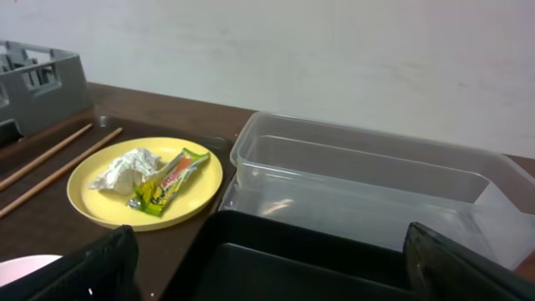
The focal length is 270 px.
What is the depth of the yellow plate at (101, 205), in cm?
31.8
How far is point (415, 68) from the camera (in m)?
0.520
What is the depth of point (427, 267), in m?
0.077
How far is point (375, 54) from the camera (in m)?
0.521
